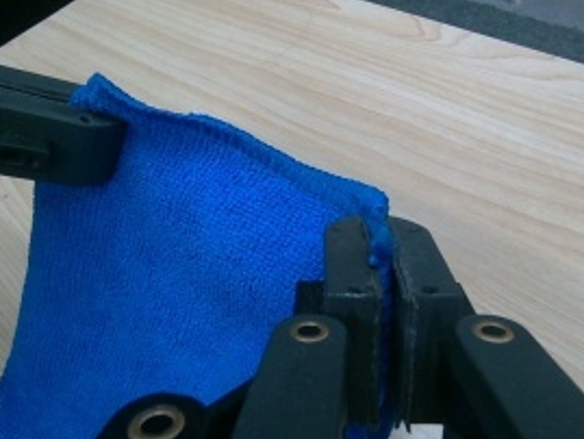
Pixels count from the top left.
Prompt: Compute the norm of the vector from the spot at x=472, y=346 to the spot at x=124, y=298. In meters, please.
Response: 0.116 m

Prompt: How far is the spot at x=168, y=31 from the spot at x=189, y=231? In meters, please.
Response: 0.280 m

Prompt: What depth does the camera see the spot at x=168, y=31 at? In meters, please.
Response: 0.367 m

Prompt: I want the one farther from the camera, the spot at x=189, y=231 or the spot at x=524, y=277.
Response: The spot at x=524, y=277

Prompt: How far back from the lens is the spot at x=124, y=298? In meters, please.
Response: 0.151 m

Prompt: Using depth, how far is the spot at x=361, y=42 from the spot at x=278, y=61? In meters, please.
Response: 0.058 m

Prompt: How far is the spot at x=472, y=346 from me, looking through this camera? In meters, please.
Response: 0.065 m

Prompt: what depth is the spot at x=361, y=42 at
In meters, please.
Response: 0.320 m

